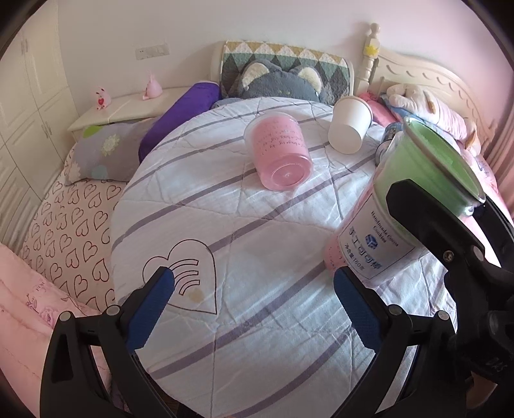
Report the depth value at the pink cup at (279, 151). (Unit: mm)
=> About 174 mm.
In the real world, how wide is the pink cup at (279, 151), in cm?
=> About 5.7 cm.
